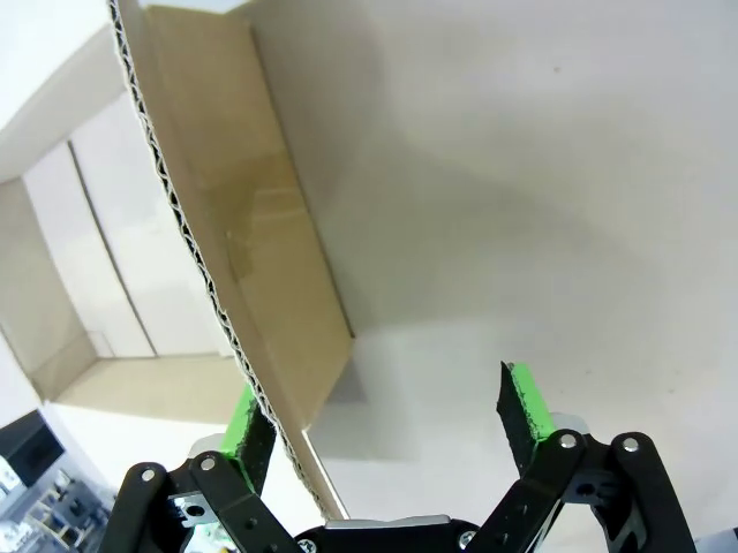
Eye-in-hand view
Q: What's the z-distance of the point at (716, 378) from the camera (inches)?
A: Roughly 9.5 in from the viewpoint.
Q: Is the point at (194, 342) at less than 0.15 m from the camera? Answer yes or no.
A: no
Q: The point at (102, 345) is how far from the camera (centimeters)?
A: Around 42.6 cm.
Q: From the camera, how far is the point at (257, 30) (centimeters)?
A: I'd say 23.4 cm.
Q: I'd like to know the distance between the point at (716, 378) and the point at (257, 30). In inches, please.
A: Roughly 16.5 in in a straight line.
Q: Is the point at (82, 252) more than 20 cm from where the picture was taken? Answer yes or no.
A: yes
